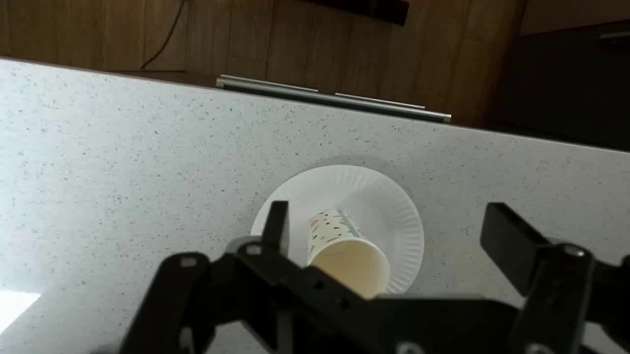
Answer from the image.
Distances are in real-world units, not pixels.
**Question:** Judging from the image, how far is the point at (551, 62) from the point at (432, 224)?
**Answer:** 0.950 metres.

**Question:** Locate the speckled pale-grey bench and estimate the distance from the camera (metres).
**Answer:** (147, 157), 0.406 metres

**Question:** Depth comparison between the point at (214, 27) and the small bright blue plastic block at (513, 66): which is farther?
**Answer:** I can't tell, because I don't see any small bright blue plastic block.

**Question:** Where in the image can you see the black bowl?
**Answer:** No black bowl in view, so I can't say.

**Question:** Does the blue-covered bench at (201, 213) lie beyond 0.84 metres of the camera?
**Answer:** This photo doesn't show any blue-covered bench.

